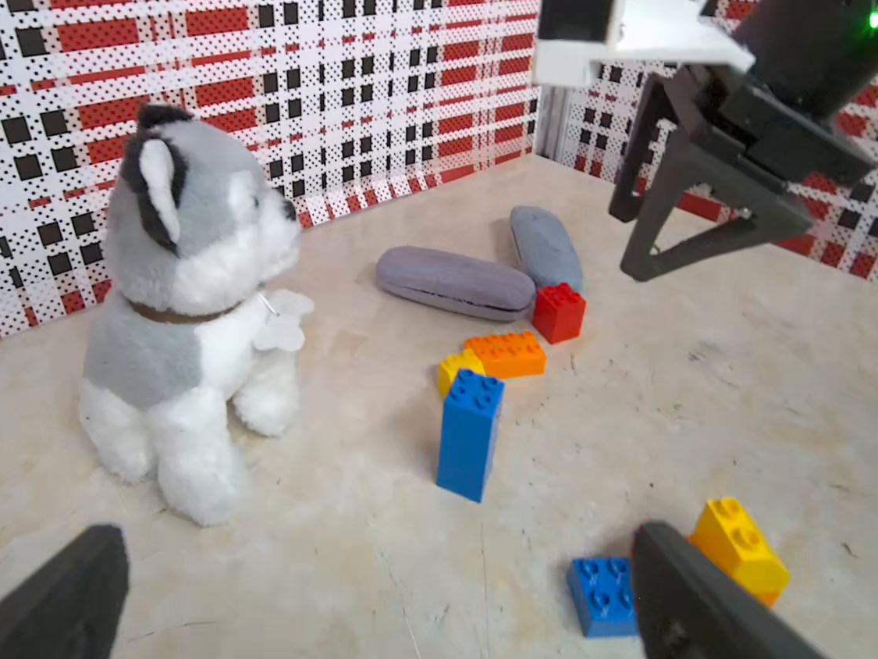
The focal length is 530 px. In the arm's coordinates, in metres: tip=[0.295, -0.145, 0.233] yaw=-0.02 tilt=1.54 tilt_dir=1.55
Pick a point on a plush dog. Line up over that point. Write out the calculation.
Plush dog: pixel (190, 341)
Going straight down, the gripper lands: below the picture
Offset right in the picture ≈ -0.112 m
Offset up in the picture ≈ 0.199 m
Picture right, in the arm's axes = (cos(yaw), sin(yaw)) = (cos(-0.02), sin(-0.02)) = (1.000, -0.020)
Picture up, in the arm's axes = (-sin(yaw), cos(yaw)) = (0.020, 1.000)
Move = offset right × picture right + offset up × picture up = -0.112 × (1.000, -0.020) + 0.199 × (0.020, 1.000) = (-0.108, 0.201) m
Goal = tip + move = (0.295, -0.145) + (-0.108, 0.201) = (0.187, 0.056) m
Distance to move = √((-0.108)² + 0.201²) = 0.228 m
Already lined up (within 0.02 m)? 0.228 ≥ 0.02, so no
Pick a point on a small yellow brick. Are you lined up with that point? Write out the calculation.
Small yellow brick: pixel (726, 536)
Going straight down, the gripper lands: below the picture
Offset right in the picture ≈ 0.184 m
Offset up in the picture ≈ 0.114 m
Picture right, in the arm's axes = (cos(yaw), sin(yaw)) = (cos(-0.02), sin(-0.02)) = (1.000, -0.020)
Picture up, in the arm's axes = (-sin(yaw), cos(yaw)) = (0.020, 1.000)
Move = offset right × picture right + offset up × picture up = 0.184 × (1.000, -0.020) + 0.114 × (0.020, 1.000) = (0.186, 0.110) m
Goal = tip + move = (0.295, -0.145) + (0.186, 0.110) = (0.481, -0.035) m
Distance to move = √(0.186² + 0.110²) = 0.216 m
Lined up (within 0.02 m)? 0.216 ≥ 0.02, so no
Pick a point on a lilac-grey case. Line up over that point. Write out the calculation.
Lilac-grey case: pixel (455, 283)
Going straight down, the gripper lands: below the picture
Offset right in the picture ≈ 0.081 m
Offset up in the picture ≈ 0.377 m
Picture right, in the arm's axes = (cos(yaw), sin(yaw)) = (cos(-0.02), sin(-0.02)) = (1.000, -0.020)
Picture up, in the arm's axes = (-sin(yaw), cos(yaw)) = (0.020, 1.000)
Move = offset right × picture right + offset up × picture up = 0.081 × (1.000, -0.020) + 0.377 × (0.020, 1.000) = (0.089, 0.375) m
Goal = tip + move = (0.295, -0.145) + (0.089, 0.375) = (0.384, 0.230) m
Distance to move = √(0.089² + 0.375²) = 0.385 m
Already lined up (within 0.02 m)? 0.385 ≥ 0.02, so no
